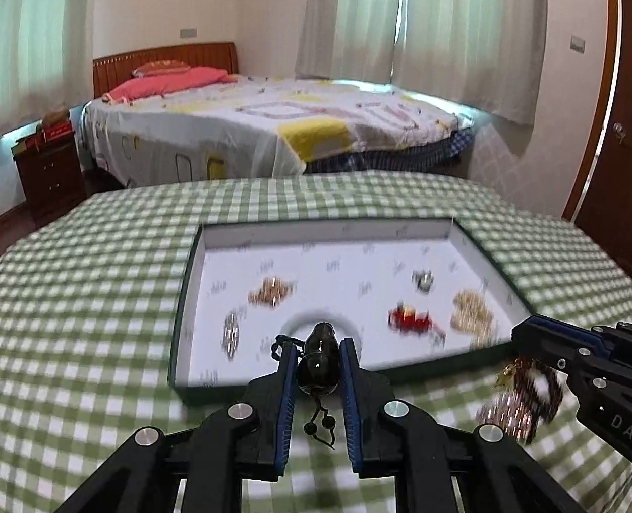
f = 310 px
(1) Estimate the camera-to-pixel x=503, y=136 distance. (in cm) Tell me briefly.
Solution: 145.8 centimeters from the camera.
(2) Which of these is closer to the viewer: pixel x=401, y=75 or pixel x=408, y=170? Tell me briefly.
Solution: I'd say pixel x=408, y=170.
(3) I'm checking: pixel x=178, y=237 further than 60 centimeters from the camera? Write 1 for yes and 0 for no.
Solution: 0
